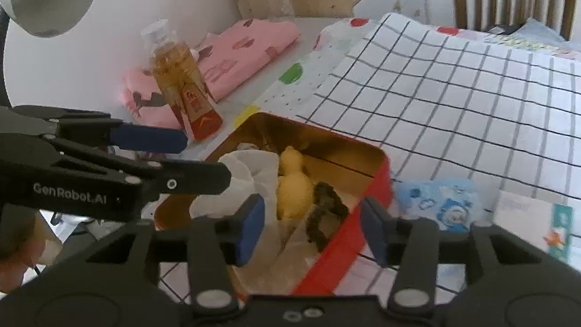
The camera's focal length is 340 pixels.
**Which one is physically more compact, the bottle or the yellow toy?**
The yellow toy

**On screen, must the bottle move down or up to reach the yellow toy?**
Down

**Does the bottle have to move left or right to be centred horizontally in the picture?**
Right

